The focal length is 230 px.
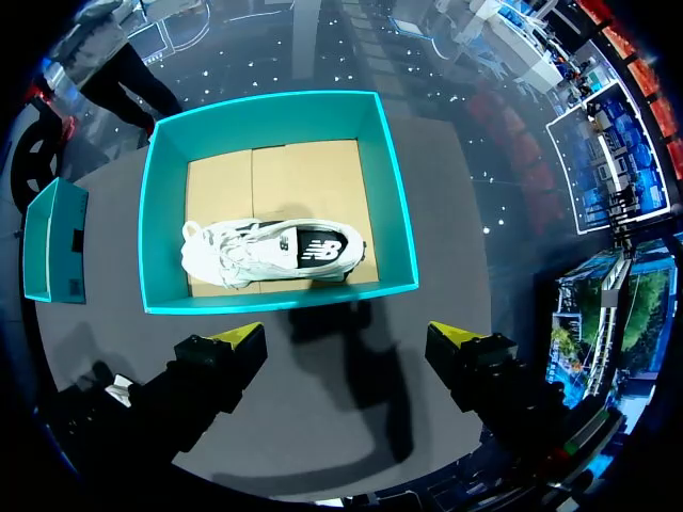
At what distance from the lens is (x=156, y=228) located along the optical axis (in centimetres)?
25.5

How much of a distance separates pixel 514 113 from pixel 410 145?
27.83 inches

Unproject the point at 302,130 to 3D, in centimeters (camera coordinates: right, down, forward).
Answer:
(-8.0, -20.9, 36.8)

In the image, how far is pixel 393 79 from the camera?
20.37 inches

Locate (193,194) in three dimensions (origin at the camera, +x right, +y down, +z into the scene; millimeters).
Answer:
(-295, -99, 358)

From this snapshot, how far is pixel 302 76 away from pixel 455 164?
1.446 feet

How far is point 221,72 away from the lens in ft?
1.322

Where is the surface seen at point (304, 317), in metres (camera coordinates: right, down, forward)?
(-0.072, 0.124, 0.374)

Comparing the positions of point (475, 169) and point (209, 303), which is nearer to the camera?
point (209, 303)

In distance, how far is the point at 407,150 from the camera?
458 millimetres

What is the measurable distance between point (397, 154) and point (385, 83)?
0.268 m

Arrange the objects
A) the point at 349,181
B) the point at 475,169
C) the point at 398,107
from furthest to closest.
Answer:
the point at 475,169
the point at 398,107
the point at 349,181

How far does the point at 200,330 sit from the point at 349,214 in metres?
0.356

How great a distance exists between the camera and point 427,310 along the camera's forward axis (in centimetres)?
41.5

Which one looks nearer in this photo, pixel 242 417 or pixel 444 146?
pixel 242 417

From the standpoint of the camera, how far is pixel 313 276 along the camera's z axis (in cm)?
31.0

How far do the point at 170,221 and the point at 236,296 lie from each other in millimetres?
176

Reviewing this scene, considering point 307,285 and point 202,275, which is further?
point 307,285

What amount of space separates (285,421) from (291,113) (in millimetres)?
565

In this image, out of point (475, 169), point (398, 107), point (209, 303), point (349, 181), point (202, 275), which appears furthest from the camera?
point (475, 169)

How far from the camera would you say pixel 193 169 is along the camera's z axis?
36.2 centimetres

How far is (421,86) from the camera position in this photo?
53.6 centimetres

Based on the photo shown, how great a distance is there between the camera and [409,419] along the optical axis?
0.376m
